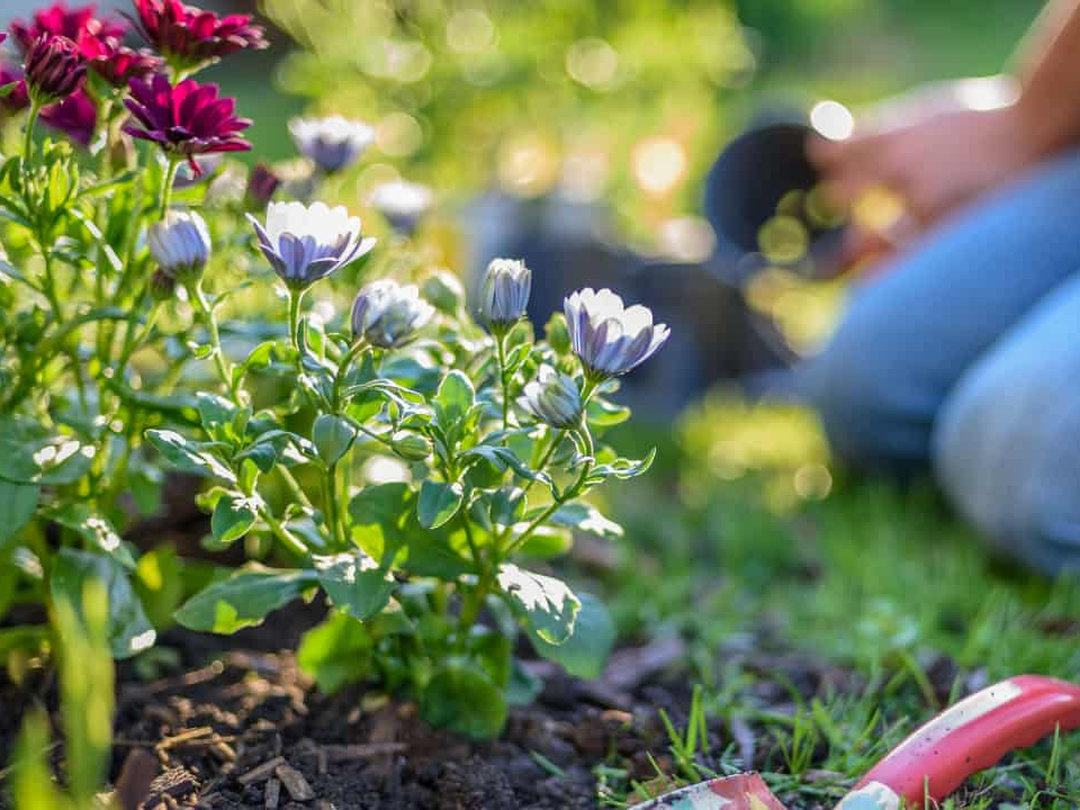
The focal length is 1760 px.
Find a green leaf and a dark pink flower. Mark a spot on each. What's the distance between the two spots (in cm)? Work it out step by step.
Green leaf: pixel (242, 599), depth ~ 72.0 cm
Dark pink flower: pixel (185, 117), depth ~ 66.1 cm
Difference across the image ~ 18.7 cm
Depth difference = 72.0 - 66.1 = 5.9 cm
Distance = sqrt(difference across the image**2 + depth difference**2) = sqrt(18.7**2 + 5.9**2) = 19.6 cm
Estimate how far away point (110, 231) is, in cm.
75.5
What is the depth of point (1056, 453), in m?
0.98
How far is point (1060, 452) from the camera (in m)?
0.98
